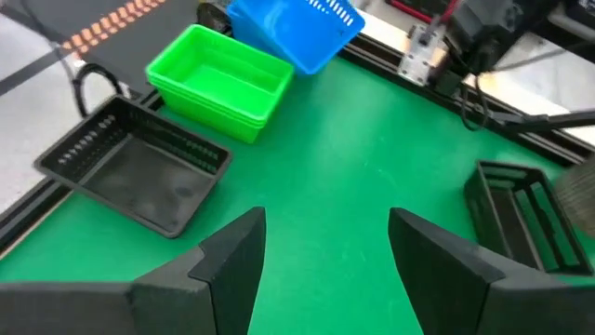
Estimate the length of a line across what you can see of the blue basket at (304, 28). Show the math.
Physical span ≈ 16.5 cm
Edges: (239, 37), (352, 37)
Span in pixels = 352 − 239 = 113 px
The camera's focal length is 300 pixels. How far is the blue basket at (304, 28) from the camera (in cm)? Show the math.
Depth = focal length × physical span / span in pixels = 300 × 16.5 / 113 = 43.8 cm
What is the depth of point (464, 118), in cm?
50.9
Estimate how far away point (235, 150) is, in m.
0.41
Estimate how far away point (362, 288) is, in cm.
34.5
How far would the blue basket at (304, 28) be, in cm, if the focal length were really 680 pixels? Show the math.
Depth = focal length × physical span / span in pixels = 680 × 16.5 / 113 = 99.3 cm
